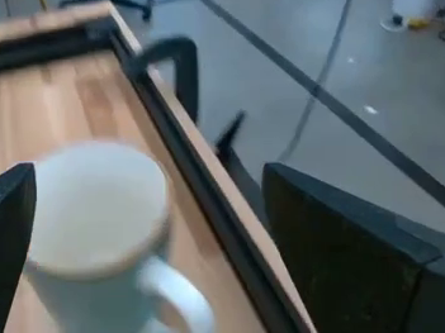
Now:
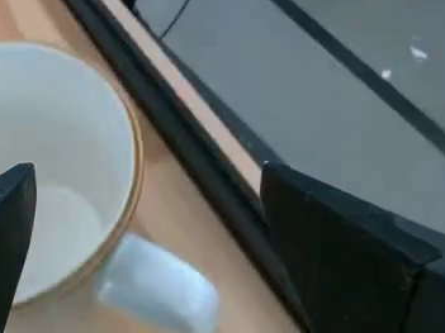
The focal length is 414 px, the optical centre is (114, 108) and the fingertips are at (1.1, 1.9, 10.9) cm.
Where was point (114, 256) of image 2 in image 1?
[142, 265]
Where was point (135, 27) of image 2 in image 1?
[207, 152]
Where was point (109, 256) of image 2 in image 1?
[139, 264]
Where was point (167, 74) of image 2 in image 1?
[227, 189]
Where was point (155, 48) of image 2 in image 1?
[220, 169]
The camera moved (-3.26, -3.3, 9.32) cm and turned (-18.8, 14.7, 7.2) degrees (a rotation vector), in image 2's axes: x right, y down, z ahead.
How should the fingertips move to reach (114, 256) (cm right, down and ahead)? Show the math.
Same point in image 1: (142, 265)
Lens distortion: small
Without the rotation = (142, 265) rotated by (18.8, -14.7, -7.2) degrees = (46, 125)
Shift in y = 125 - 256 = -131 px
Pixels from centre = 125 - 108 = 17 px
Depth = (focal length × move down - pixels from centre × move ahead) / shift = (414 × (-3.3) - 17 × 9.32) / (-131) = (-1366.2 - 158.44) / (-131) = -1524.64 / (-131) = 11.6 cm
Right of the camera = (x - centre x) × depth / focal length = (114 - 114) × 11.6 / 414 = 0.0 cm
Down from the camera = (y - centre y) × depth / focal length = (256 - 108) × 11.6 / 414 = 4.1 cm
Offset = (right, down, depth) - fingertips = (0.0, 4.1, 11.6) - (1.1, 1.9, 10.9) = (-1.1, 2.2, 0.7) cm
If I closed now, would that point be between the fingertips? no
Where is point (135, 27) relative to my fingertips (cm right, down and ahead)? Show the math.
Same point in image 1: (207, 152)
Lens distortion: small
Without the rotation = (207, 152) rotated by (18.8, -14.7, -7.2) degrees = (96, 9)
Shift in x = 96 - 135 = -39 px
Pixels from centre = 96 - 114 = -18 px
Depth = (focal length × move right - pixels from centre × move ahead) / shift = (414 × (-3.26) - (-18) × 9.32) / (-39) = (-1349.64 - (-167.76)) / (-39) = -1181.88 / (-39) = 30.3 cm
Right of the camera = (x - centre x) × depth / focal length = (135 - 114) × 30.3 / 414 = 1.5 cm
Down from the camera = (y - centre y) × depth / focal length = (27 - 108) × 30.3 / 414 = -5.9 cm
Offset = (right, down, depth) - fingertips = (1.5, -5.9, 30.3) - (1.1, 1.9, 10.9) = (0.4, -7.8, 19.4) cm
If I closed now, would that point be between the fingertips? no
